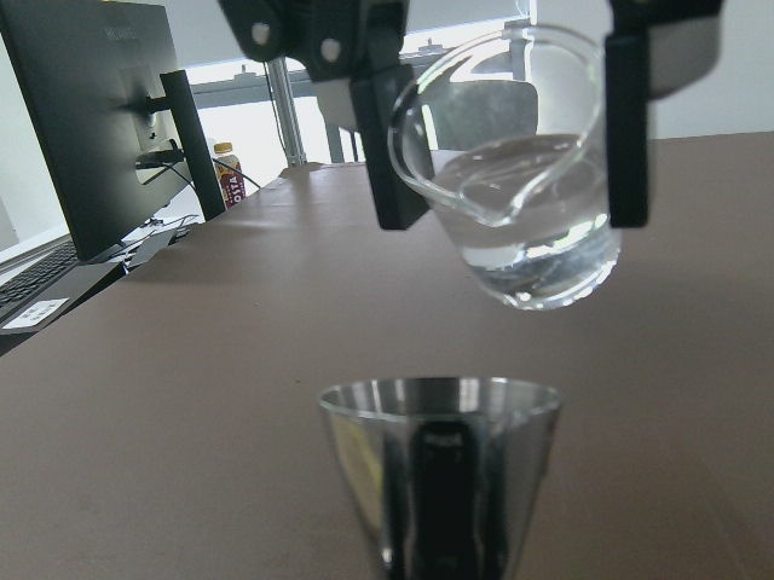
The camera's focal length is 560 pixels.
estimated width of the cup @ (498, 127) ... 5.0cm
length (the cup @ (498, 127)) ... 7.3cm
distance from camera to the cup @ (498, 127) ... 13.6cm
